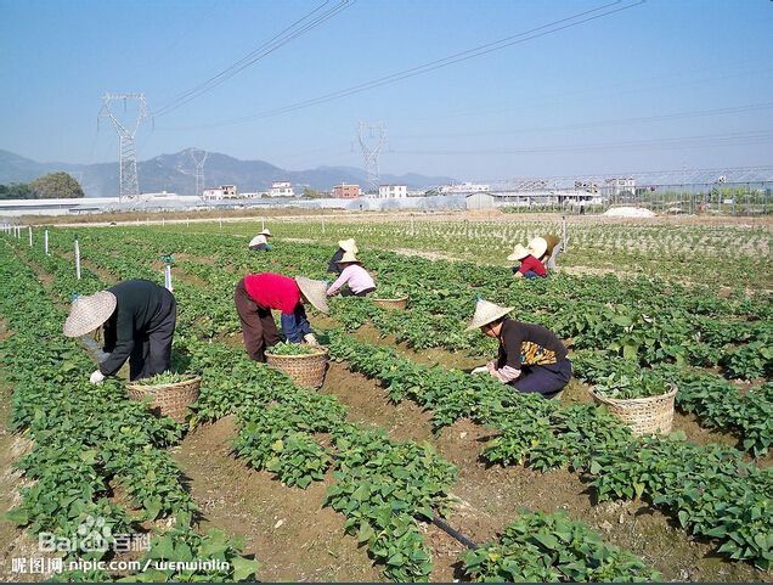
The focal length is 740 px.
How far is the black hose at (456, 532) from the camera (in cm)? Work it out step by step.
Edges: (432, 517), (476, 548)
True span ≈ 33.7 cm
Span in the image = √((476 − 432)² + (548 − 517)²) = 54 px
Distance from the camera = focal length × true span / span in the image = 740 × 33.7 / 54 = 461.8 cm
